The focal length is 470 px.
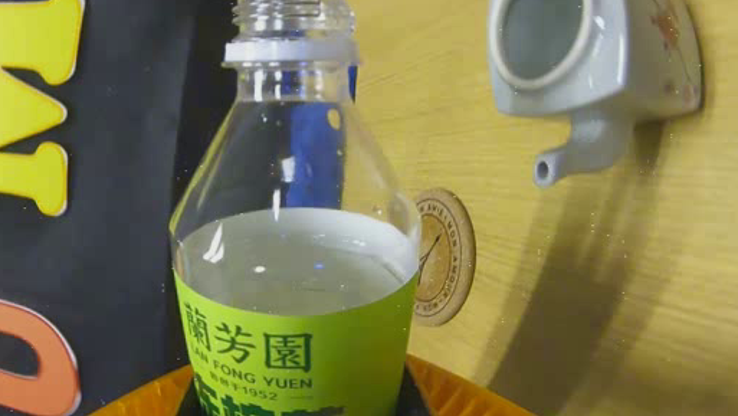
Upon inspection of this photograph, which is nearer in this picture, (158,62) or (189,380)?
(189,380)

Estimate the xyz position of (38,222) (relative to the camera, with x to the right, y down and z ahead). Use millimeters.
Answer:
(-439, 32, 495)

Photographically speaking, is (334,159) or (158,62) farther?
(158,62)

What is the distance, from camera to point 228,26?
0.521 meters

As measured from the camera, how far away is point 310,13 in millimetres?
85

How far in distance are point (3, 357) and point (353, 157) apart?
754mm

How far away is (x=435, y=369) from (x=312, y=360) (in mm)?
59

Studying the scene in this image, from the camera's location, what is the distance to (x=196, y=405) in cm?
11.3

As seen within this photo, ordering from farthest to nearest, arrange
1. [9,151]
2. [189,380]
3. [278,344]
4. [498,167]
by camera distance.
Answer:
[9,151], [498,167], [189,380], [278,344]

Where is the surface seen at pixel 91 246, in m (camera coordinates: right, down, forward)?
(-0.364, 0.066, 0.523)

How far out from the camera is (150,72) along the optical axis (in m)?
0.498

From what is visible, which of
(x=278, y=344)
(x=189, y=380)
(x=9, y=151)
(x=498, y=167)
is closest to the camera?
(x=278, y=344)

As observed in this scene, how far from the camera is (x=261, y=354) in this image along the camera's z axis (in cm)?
8.5

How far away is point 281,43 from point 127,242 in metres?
0.549

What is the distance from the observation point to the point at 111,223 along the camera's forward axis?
52.5 cm

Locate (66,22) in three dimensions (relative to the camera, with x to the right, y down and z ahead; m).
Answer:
(-0.382, -0.270, 0.445)

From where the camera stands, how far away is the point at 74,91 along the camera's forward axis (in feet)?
1.545

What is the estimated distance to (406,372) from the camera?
13.1 centimetres

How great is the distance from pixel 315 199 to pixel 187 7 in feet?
1.791

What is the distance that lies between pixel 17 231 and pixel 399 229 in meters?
0.622

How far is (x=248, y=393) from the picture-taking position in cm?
9.0

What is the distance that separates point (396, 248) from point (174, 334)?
593 millimetres
